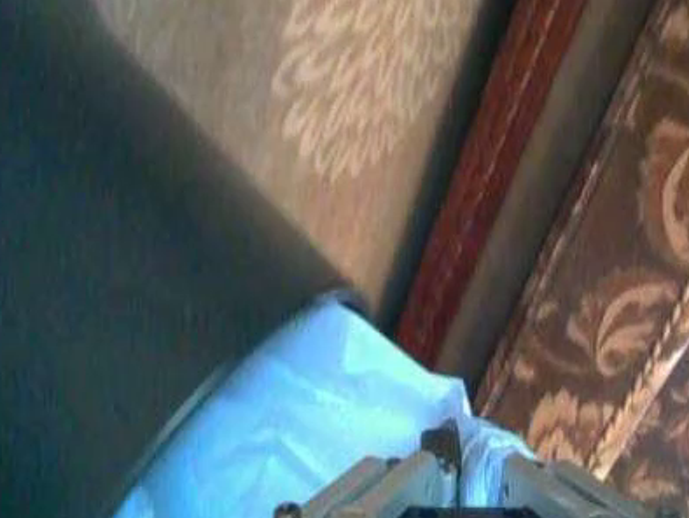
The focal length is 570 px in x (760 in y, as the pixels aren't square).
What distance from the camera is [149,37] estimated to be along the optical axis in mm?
461

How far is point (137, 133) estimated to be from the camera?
0.271m

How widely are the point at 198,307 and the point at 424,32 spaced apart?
24.40 inches

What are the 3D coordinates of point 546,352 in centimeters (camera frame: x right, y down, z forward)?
(28.3, 9.8, 76.4)

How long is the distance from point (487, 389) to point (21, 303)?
0.718 meters

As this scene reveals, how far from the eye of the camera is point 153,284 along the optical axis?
22.6cm

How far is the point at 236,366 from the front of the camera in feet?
0.676

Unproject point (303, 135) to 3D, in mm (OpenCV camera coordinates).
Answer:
(-44, -106, 665)

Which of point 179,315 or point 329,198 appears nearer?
point 179,315

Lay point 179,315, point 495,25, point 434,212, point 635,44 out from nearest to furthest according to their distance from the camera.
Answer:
point 179,315, point 635,44, point 495,25, point 434,212

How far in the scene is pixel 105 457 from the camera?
0.647 feet

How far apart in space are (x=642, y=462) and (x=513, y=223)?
894mm

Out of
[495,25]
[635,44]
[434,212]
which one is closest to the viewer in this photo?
[635,44]

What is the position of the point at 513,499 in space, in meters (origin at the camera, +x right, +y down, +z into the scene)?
(0.047, 0.050, 0.154)

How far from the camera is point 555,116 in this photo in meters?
0.764

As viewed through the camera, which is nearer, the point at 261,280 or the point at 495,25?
the point at 261,280

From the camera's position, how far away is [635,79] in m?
0.629

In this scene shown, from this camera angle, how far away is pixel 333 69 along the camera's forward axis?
65.2cm

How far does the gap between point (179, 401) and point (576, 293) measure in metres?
0.633

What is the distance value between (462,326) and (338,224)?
0.864ft

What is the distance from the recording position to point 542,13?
0.742m

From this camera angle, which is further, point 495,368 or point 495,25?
point 495,25

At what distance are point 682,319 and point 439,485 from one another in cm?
66.0
